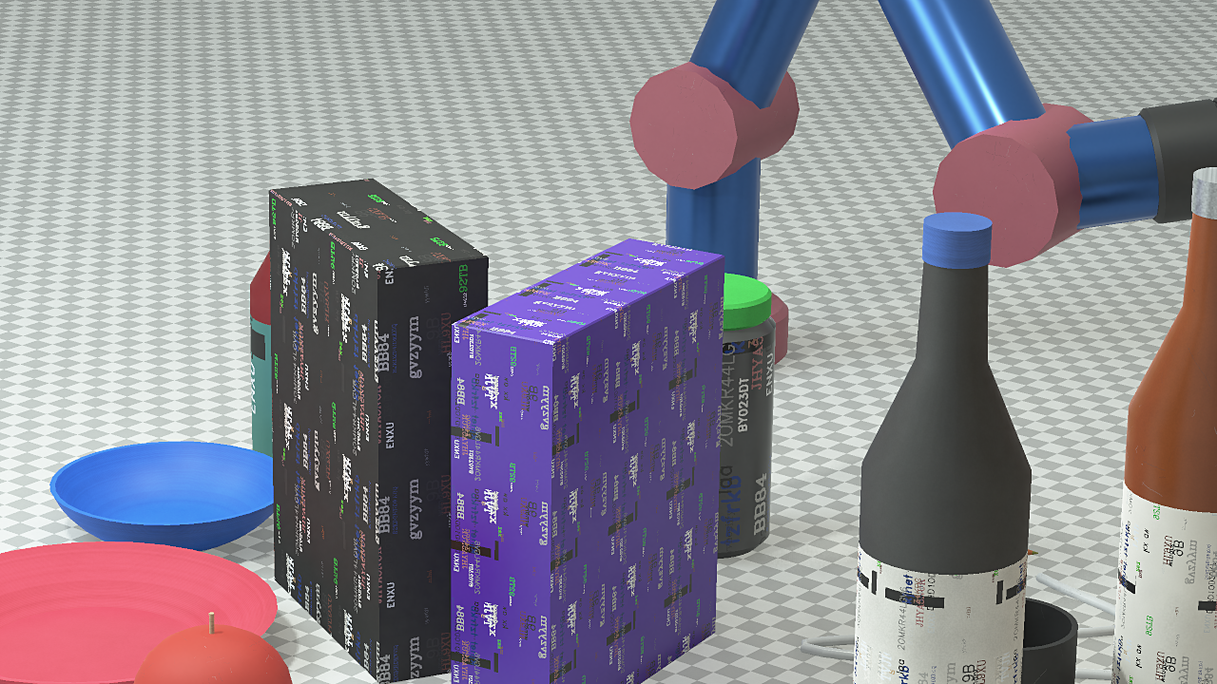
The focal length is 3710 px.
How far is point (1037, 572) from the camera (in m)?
2.043
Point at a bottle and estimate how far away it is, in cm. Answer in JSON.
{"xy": [945, 493], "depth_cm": 162.2}
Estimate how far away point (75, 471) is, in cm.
209.3
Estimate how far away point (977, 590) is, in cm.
163.7
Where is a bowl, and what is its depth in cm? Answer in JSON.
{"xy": [167, 493], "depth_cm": 211.7}
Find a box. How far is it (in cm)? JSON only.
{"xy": [588, 471], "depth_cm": 179.9}
